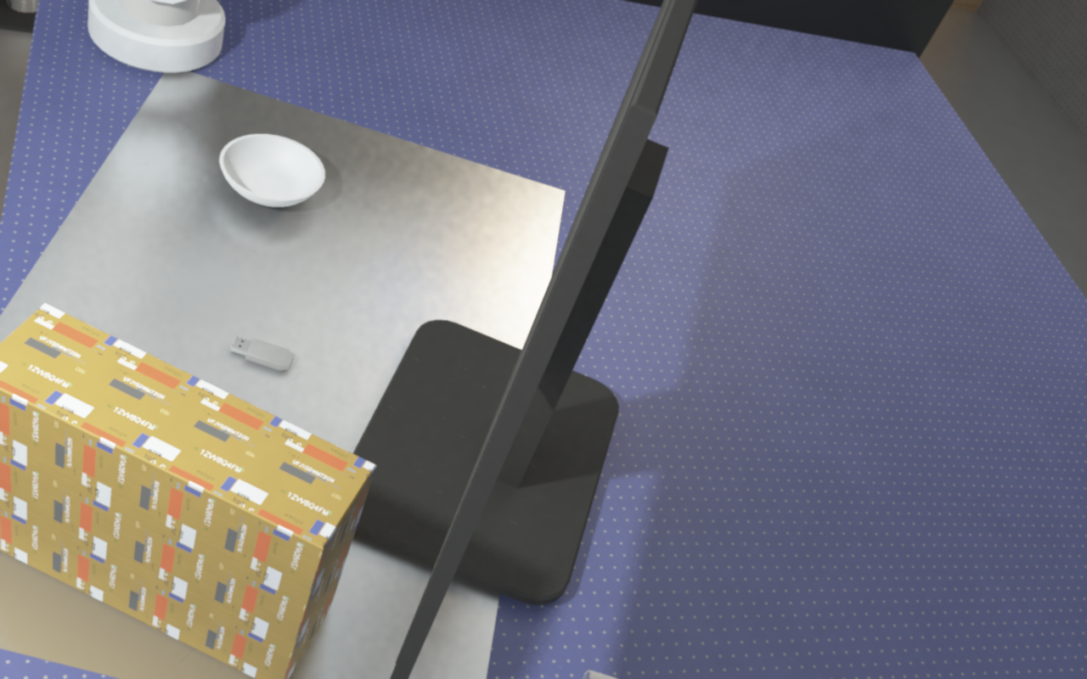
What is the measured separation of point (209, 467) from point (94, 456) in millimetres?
60

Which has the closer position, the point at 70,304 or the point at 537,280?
the point at 70,304

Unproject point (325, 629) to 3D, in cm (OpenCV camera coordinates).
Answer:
(-13.4, 17.8, 72.4)

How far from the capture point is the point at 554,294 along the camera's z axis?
0.385 metres

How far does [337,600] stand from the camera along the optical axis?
740mm

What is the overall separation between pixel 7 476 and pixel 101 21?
1.746 ft

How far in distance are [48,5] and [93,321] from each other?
1.319 ft

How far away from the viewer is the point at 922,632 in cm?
86.7

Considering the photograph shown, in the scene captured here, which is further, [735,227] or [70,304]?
[735,227]

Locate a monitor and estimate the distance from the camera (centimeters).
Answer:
(472, 378), 89.4 centimeters

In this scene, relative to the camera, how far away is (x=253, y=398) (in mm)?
831

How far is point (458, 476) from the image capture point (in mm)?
825

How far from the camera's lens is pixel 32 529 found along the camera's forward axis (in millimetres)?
668

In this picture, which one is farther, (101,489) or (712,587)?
(712,587)

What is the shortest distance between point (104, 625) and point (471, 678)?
0.220m

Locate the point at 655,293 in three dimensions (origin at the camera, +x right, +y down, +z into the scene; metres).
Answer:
(0.100, -0.041, 1.050)

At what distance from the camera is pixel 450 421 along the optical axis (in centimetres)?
85.8

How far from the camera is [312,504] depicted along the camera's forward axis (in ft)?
1.980
